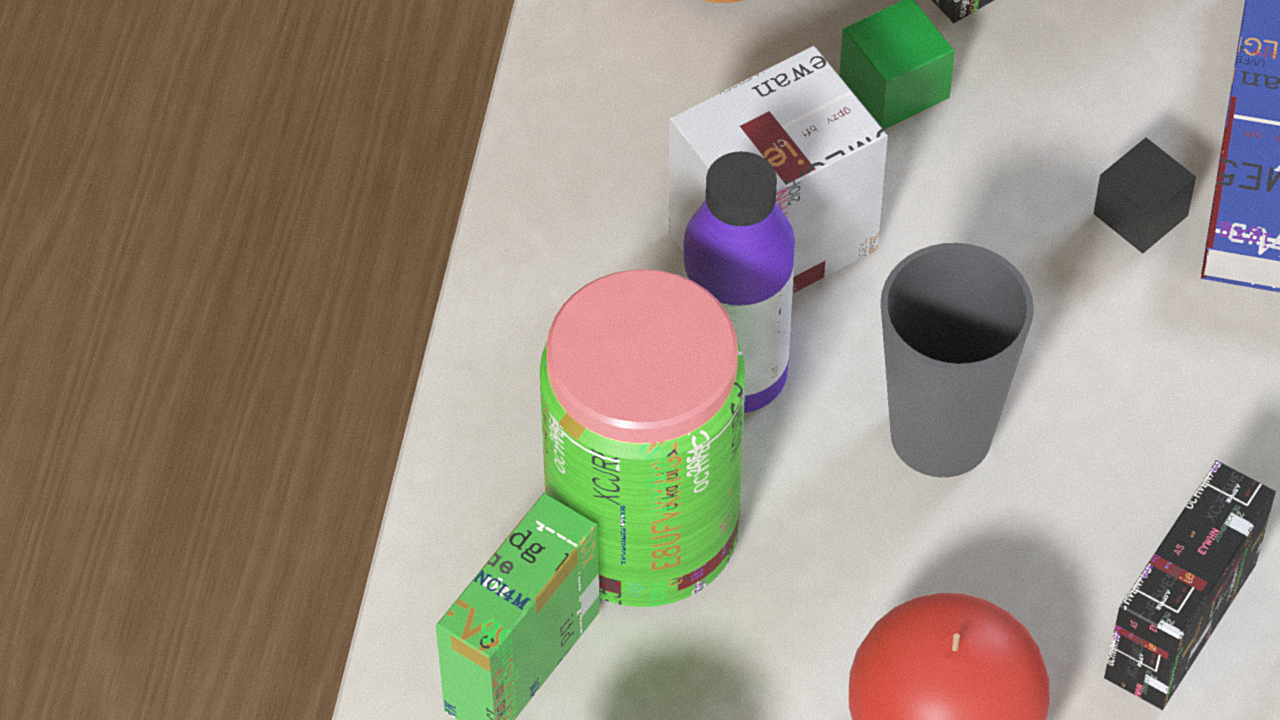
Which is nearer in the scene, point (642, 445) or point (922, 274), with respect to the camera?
point (642, 445)

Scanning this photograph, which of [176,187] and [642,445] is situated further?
[176,187]

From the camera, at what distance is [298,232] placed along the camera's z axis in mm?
2630

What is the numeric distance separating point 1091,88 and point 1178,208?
0.089 m

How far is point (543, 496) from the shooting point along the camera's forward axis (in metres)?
1.563

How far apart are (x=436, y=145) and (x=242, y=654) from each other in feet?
1.415

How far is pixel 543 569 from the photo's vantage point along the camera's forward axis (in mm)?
1543

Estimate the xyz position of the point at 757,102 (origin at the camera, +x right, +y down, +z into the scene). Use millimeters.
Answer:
(53, -115, 1659)

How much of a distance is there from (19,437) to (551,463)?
1050 millimetres

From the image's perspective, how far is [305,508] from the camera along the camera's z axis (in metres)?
2.506

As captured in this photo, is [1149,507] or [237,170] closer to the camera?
[1149,507]

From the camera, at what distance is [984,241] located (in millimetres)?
1728

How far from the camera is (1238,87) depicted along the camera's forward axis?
5.725 ft

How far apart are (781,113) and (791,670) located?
250 millimetres

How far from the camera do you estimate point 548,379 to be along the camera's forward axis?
1.530 meters

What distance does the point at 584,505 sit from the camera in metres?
1.558

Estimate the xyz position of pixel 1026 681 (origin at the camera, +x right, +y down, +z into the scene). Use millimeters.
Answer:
(159, 132, 1527)

